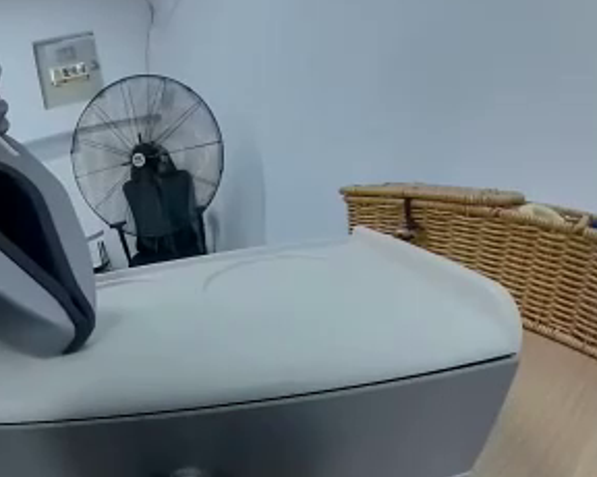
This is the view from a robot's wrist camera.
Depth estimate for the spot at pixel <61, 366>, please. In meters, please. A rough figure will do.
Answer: 0.08 m
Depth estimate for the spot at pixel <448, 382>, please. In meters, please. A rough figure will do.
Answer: 0.10 m
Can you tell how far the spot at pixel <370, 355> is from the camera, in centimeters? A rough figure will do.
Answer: 10 cm
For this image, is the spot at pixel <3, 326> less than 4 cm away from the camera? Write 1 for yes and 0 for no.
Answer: 0
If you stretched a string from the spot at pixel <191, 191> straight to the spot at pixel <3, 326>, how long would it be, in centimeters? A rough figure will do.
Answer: 178 cm
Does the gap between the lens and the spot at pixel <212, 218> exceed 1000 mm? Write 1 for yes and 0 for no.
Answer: 1
